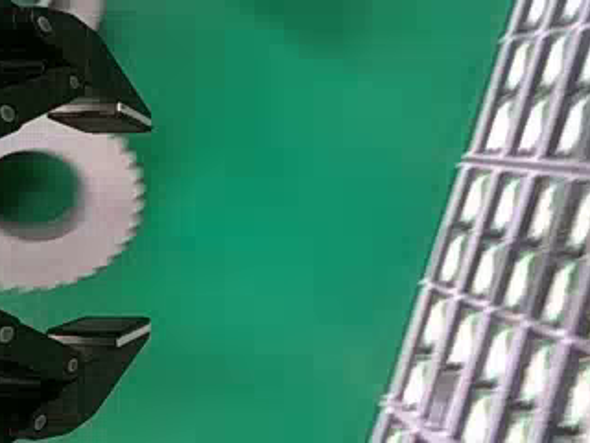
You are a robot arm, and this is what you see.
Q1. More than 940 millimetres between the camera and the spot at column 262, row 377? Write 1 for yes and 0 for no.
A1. 0

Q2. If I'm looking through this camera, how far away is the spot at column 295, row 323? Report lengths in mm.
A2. 410 millimetres

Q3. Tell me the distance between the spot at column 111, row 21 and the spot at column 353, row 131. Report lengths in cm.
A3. 22.5 centimetres

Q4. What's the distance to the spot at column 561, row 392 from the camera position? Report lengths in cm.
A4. 36.0 centimetres

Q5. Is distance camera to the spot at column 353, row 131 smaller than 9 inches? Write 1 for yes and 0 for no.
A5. 0

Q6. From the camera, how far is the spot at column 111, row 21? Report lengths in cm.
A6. 26.8 centimetres

